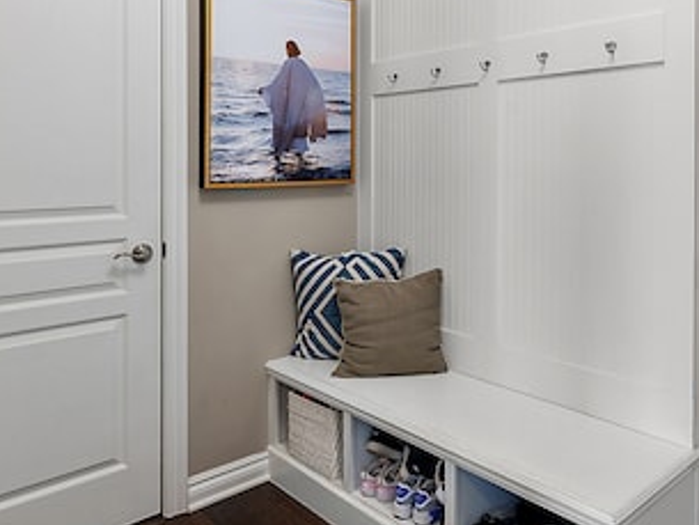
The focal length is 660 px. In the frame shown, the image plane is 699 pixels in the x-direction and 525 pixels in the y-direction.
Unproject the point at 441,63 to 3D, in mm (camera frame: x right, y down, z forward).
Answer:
(341, -739, 2360)

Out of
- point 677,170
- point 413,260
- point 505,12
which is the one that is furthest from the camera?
point 413,260

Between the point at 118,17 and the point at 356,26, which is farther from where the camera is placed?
the point at 356,26

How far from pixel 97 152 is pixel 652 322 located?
5.88ft

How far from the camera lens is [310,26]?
8.53 ft

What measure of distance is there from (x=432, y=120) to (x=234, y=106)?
2.37ft

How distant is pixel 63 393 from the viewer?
234 cm

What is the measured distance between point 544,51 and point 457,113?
445 mm

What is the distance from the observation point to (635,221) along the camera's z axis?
180 cm

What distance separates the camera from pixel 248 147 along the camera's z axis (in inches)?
100

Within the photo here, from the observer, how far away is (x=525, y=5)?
79.7 inches

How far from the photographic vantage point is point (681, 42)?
1.61 m

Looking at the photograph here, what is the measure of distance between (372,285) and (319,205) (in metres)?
0.50

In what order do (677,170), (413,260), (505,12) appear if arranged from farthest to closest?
1. (413,260)
2. (505,12)
3. (677,170)

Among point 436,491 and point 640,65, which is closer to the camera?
point 640,65

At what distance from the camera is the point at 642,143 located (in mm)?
1750

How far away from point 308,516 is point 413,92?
61.9 inches

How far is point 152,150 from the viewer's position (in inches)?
93.3

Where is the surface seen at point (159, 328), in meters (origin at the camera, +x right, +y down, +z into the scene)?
(-0.63, 0.21, 2.49)

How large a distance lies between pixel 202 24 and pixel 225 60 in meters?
0.15

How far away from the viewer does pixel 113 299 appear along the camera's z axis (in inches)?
94.0

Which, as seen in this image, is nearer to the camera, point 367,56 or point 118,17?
point 118,17

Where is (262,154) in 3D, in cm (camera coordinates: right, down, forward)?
(-31, -42, 258)
